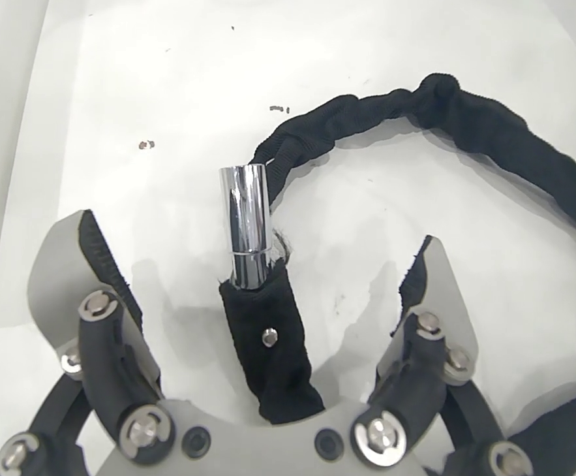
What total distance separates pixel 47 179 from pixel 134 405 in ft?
0.53

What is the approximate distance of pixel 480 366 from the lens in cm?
14.0

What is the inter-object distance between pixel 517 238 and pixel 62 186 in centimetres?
24.4

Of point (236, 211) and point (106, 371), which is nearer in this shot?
point (106, 371)

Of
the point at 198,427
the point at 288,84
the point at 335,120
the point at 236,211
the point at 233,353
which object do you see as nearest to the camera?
the point at 198,427

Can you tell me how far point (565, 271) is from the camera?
155 millimetres

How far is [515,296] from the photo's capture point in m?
0.15

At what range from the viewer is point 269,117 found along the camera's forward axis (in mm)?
181

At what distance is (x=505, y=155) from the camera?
0.501ft

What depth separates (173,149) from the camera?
0.17 meters

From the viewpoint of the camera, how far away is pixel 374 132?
0.18m

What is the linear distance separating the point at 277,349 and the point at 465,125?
0.14 meters

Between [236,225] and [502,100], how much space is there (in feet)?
0.60

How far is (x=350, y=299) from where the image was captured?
0.15 meters

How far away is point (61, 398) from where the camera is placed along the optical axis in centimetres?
7.5

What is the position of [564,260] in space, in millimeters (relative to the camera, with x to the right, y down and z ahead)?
(136, 11, 157)

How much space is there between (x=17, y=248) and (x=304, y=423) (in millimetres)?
175

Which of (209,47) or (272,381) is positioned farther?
(209,47)

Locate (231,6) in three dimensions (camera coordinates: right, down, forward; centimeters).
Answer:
(-4.0, -16.6, 21.0)

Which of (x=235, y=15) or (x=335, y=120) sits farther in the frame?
(x=235, y=15)

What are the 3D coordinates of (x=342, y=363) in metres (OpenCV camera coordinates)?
(0.024, 0.055, 0.140)

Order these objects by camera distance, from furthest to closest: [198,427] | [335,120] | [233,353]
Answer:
[335,120], [233,353], [198,427]

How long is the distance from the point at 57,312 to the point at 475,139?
187 millimetres
